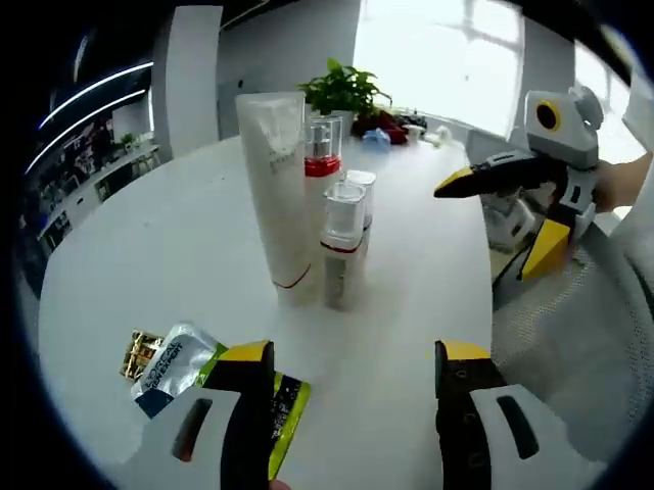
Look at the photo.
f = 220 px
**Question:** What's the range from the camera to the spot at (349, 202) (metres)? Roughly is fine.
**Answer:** about 0.14 m

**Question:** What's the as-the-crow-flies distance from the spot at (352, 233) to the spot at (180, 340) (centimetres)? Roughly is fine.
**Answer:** about 20 cm

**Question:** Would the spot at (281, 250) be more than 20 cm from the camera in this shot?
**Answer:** no

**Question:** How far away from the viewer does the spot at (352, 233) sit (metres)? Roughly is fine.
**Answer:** about 0.15 m

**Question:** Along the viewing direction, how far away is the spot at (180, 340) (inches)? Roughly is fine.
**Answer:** about 6 in

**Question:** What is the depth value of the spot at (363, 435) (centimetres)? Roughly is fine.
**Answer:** about 12 cm

